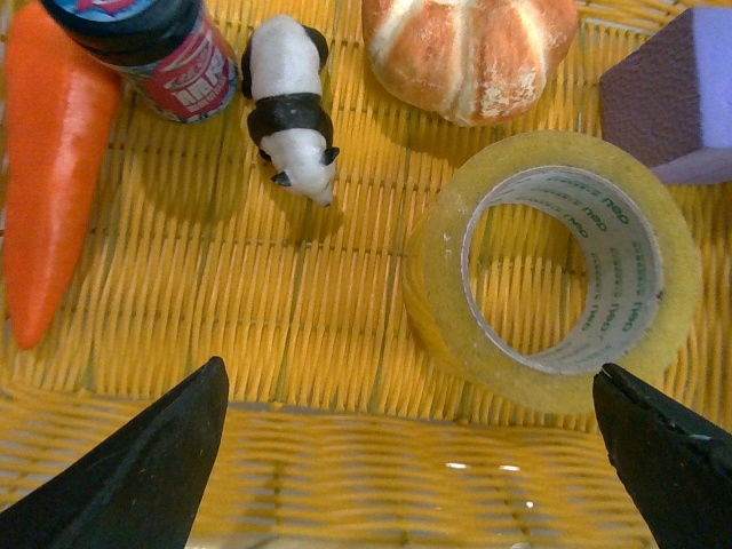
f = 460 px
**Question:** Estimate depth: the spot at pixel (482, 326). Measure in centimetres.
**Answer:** The camera is separated from the spot at pixel (482, 326) by 16.8 cm.

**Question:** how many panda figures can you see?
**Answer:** one

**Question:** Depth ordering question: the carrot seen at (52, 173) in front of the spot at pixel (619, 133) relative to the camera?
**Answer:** Yes.

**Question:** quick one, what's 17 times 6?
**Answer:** 102

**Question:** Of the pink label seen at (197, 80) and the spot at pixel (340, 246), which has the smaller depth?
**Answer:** The nearer to the camera, of the pink label seen at (197, 80) and the spot at pixel (340, 246), is the pink label seen at (197, 80).

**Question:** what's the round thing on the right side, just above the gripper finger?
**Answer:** a roll of clear tape

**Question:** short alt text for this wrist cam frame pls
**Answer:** Assorted small items in a yellow woven basket

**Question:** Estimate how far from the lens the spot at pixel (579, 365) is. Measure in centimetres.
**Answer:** The image puts the spot at pixel (579, 365) at a depth of 17.5 cm.

